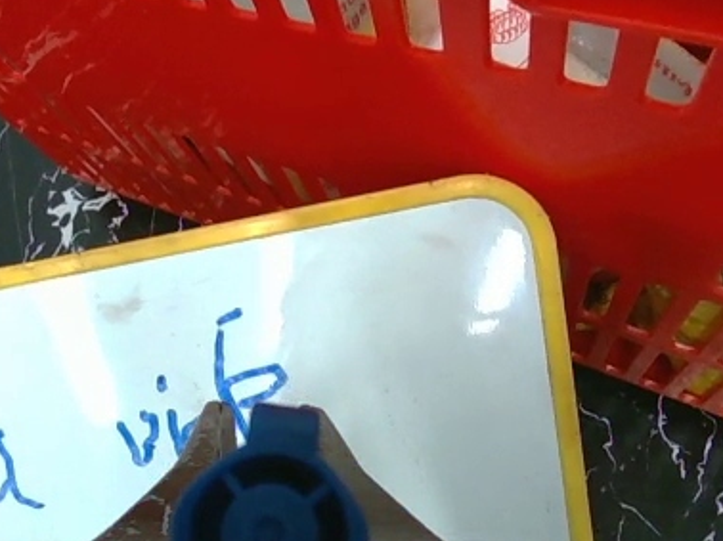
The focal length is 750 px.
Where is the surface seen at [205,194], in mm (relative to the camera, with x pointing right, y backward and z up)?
(-68, -323, 33)

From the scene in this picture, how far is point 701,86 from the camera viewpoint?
0.453 ft

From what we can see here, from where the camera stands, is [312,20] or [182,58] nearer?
[312,20]

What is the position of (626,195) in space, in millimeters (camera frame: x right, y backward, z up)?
(60, -180, 17)

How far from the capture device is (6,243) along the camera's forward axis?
1.337 ft

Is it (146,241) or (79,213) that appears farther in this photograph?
(79,213)

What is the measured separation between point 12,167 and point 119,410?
0.944 ft

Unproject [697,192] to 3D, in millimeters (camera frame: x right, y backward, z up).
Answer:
(70, -167, 16)

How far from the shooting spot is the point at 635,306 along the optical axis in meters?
0.238

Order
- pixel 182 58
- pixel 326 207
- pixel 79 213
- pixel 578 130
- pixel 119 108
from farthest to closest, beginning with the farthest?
pixel 79 213 → pixel 119 108 → pixel 182 58 → pixel 326 207 → pixel 578 130

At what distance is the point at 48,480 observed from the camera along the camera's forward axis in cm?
21.0

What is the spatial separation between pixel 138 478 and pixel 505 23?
0.500 ft

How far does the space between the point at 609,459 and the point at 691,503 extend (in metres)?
0.032

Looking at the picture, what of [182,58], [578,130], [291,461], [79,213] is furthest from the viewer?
[79,213]

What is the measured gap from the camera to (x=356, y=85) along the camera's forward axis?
18.8cm

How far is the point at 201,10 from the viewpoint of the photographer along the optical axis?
0.188 m

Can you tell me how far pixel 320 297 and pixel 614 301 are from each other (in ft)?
0.317

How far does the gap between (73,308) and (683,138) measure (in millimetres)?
152

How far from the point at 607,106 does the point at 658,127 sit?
10 mm

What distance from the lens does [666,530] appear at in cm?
28.3

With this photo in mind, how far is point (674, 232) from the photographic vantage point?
0.608 ft

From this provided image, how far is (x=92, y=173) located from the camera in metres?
0.381

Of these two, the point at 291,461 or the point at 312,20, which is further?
the point at 312,20
